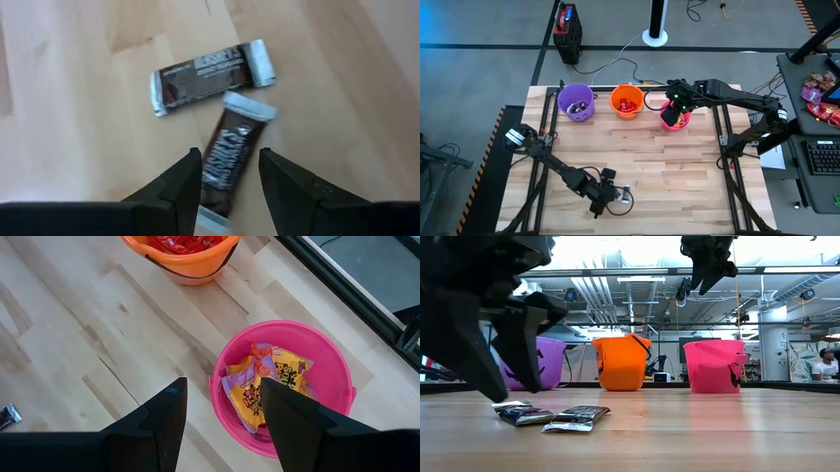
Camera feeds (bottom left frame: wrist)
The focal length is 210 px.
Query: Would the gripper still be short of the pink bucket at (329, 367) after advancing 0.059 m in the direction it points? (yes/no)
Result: yes
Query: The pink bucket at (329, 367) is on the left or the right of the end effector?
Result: right
